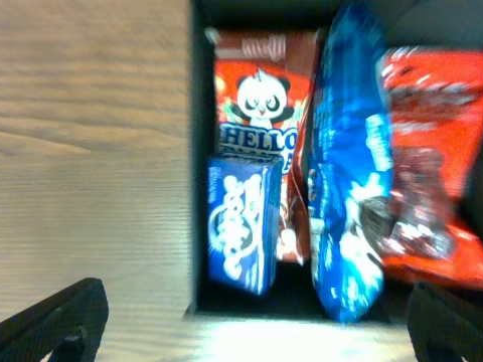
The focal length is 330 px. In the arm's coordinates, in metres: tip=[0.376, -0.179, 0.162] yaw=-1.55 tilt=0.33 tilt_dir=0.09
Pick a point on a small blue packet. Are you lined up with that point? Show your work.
Small blue packet: pixel (244, 191)
Where the gripper would land: (255, 224)
Gap right in the picture ≈ -0.007 m
Gap up in the picture ≈ 0.018 m
Picture right, in the arm's axes = (cos(yaw), sin(yaw)) = (cos(-1.55), sin(-1.55)) = (0.021, -1.000)
Picture up, in the arm's axes = (-sin(yaw), cos(yaw)) = (1.000, 0.021)
Move = gap right × picture right + gap up × picture up = -0.007 × (0.021, -1.000) + 0.018 × (1.000, 0.021) = (0.018, 0.007) m
Goal = tip + move = (0.376, -0.179) + (0.018, 0.007) = (0.394, -0.172) m
Distance to move = √(0.018² + 0.007²) = 0.019 m
Lined up (within 0.02 m)? 0.019 < 0.02, so yes
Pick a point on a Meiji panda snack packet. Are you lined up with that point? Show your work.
Meiji panda snack packet: pixel (266, 60)
Where the gripper would land: (255, 224)
Gap right in the picture ≈ 0.004 m
Gap up in the picture ≈ 0.089 m
Picture right, in the arm's axes = (cos(yaw), sin(yaw)) = (cos(-1.55), sin(-1.55)) = (0.021, -1.000)
Picture up, in the arm's axes = (-sin(yaw), cos(yaw)) = (1.000, 0.021)
Move = gap right × picture right + gap up × picture up = 0.004 × (0.021, -1.000) + 0.089 × (1.000, 0.021) = (0.089, -0.002) m
Goal = tip + move = (0.376, -0.179) + (0.089, -0.002) = (0.465, -0.181) m
Distance to move = √(0.089² + (-0.002)²) = 0.089 m
Lined up (within 0.02 m)? 0.089 ≥ 0.02, so no
